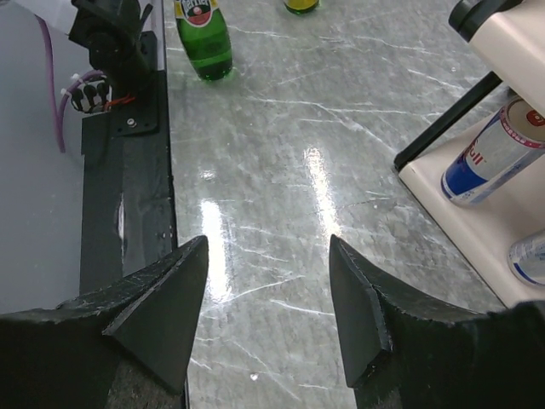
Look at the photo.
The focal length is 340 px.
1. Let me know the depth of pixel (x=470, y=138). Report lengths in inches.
Roughly 16.6in.
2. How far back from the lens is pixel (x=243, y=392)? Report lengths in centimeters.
Roughly 35.6cm.
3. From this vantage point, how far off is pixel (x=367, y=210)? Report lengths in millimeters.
Roughly 423mm.
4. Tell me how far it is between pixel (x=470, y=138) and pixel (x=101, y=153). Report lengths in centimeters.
Roughly 49.9cm.
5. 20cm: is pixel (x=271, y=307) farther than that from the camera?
Yes.
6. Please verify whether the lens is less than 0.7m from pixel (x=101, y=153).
Yes.
